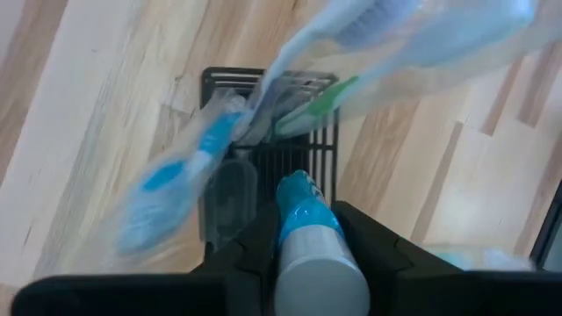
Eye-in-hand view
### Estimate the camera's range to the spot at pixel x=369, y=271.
0.071 metres

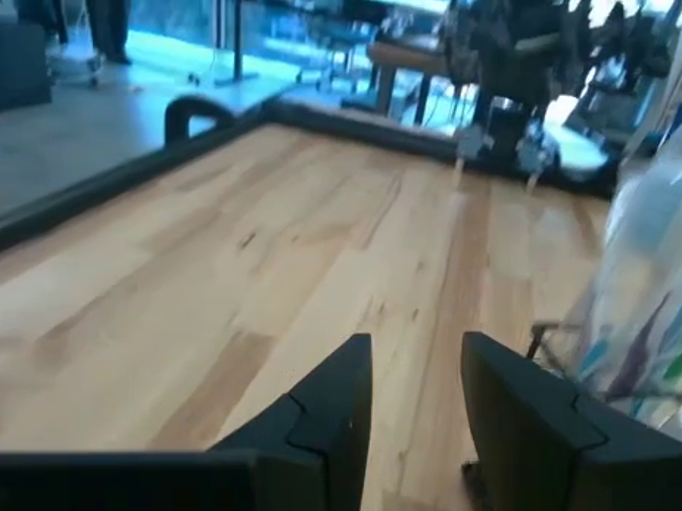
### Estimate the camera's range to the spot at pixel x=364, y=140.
0.745 metres

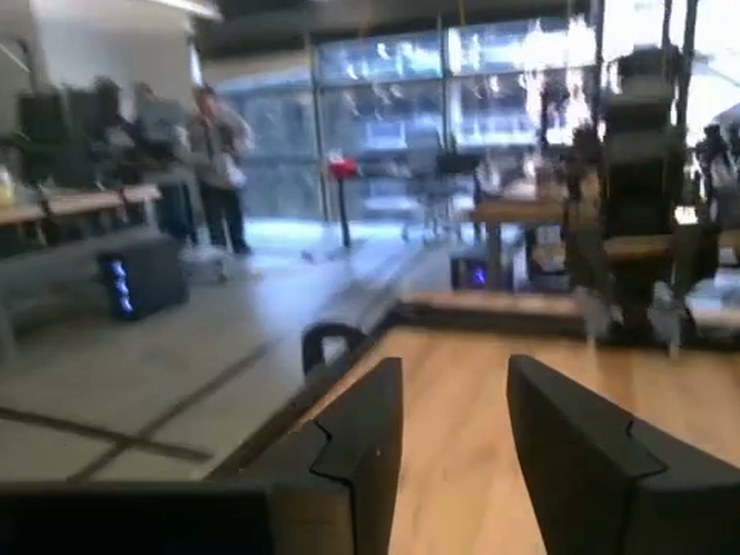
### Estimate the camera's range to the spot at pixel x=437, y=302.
0.881 metres

